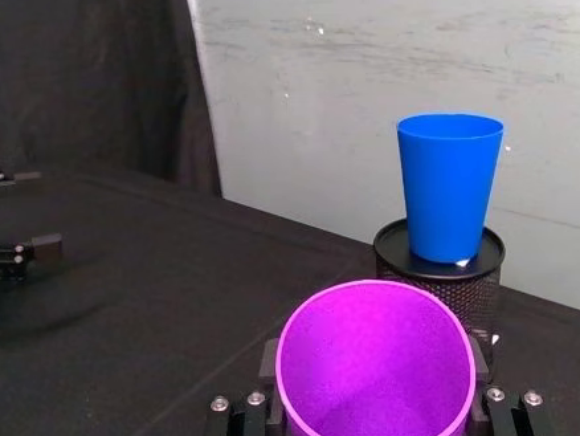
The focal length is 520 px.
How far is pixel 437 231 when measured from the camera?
30.9 cm

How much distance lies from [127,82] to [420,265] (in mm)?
781

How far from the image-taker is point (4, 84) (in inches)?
32.23

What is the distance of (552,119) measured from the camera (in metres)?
0.628

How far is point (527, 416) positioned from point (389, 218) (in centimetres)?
74.6

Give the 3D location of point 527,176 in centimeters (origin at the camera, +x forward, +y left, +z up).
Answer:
(67.8, -32.1, 5.5)

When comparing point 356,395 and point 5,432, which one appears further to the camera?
point 5,432

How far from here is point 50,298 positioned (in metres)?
0.495

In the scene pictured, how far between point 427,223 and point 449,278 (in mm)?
36

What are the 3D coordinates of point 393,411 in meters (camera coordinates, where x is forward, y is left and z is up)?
(0.174, -0.035, -0.064)

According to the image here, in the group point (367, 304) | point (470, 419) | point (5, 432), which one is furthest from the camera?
point (5, 432)

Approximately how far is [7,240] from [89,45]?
41.1cm

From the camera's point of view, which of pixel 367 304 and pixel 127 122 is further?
pixel 127 122

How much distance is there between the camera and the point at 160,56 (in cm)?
98.3

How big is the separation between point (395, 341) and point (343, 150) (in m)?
0.741

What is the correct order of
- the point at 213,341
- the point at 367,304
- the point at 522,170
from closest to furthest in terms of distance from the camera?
the point at 367,304
the point at 213,341
the point at 522,170

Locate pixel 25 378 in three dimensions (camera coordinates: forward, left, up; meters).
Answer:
(0.399, 0.191, -0.116)

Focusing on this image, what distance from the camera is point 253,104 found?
1.000m

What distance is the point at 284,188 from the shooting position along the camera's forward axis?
40.45 inches

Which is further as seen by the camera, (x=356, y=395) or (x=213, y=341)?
(x=213, y=341)

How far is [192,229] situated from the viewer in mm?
611

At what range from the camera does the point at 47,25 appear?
0.831 meters

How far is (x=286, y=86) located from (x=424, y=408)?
2.676ft
